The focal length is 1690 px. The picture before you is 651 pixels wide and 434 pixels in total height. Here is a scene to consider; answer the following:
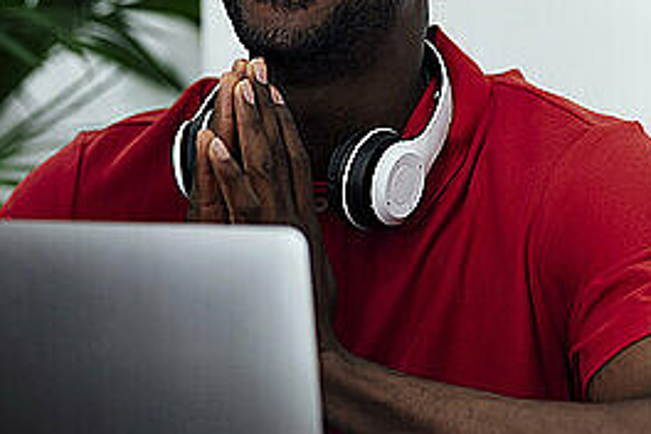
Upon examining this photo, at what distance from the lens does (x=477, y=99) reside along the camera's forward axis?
1.65 m

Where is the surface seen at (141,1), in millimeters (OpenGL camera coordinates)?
(-312, 367, -2847)

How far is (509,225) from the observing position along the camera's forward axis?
157cm

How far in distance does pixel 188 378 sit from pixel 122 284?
68 mm

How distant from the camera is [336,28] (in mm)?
1665

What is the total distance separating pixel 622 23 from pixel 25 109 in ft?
4.30

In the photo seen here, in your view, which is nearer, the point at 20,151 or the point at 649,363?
the point at 649,363

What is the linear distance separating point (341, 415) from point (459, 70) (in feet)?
1.91

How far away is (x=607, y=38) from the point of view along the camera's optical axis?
2234 mm

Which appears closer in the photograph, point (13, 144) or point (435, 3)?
point (435, 3)

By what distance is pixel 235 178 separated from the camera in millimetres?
1354

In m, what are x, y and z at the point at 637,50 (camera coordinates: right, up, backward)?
(0.40, 0.22, -2.22)

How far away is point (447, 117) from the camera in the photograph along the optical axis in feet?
5.27

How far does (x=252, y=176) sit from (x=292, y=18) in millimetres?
343

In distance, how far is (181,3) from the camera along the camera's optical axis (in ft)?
9.41

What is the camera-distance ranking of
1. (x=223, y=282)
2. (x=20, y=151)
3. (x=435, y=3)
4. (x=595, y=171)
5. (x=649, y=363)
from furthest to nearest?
1. (x=20, y=151)
2. (x=435, y=3)
3. (x=595, y=171)
4. (x=649, y=363)
5. (x=223, y=282)

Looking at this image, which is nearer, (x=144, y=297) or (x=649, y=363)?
(x=144, y=297)

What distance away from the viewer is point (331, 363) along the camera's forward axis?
1.21m

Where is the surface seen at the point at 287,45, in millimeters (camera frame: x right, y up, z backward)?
(-38, 169, -1666)

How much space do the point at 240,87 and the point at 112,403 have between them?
43 centimetres

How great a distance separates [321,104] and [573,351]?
1.47ft

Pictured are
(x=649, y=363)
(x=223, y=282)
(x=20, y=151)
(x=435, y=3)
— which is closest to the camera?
(x=223, y=282)

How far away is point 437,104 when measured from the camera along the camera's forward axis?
159 cm
